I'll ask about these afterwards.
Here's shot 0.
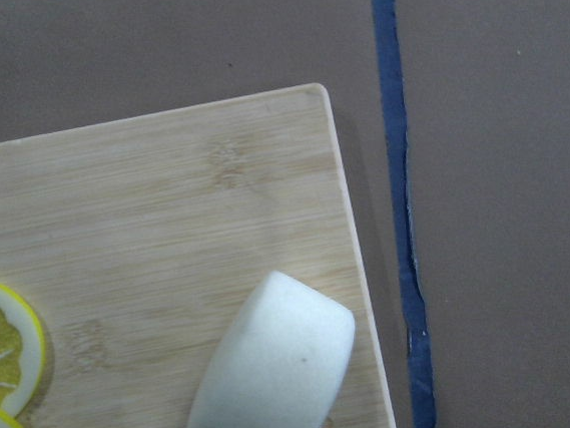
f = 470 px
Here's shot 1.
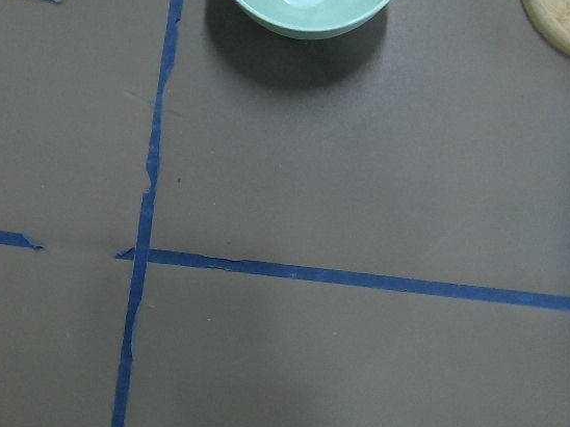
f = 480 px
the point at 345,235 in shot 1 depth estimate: 353 millimeters
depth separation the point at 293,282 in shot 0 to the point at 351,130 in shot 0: 40 millimeters
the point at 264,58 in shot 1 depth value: 361 millimeters
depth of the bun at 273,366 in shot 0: 134 millimeters
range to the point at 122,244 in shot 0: 175 millimeters
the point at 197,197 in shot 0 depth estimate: 177 millimeters
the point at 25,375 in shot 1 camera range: 347 millimeters
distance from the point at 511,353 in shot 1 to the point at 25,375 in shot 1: 354 millimeters
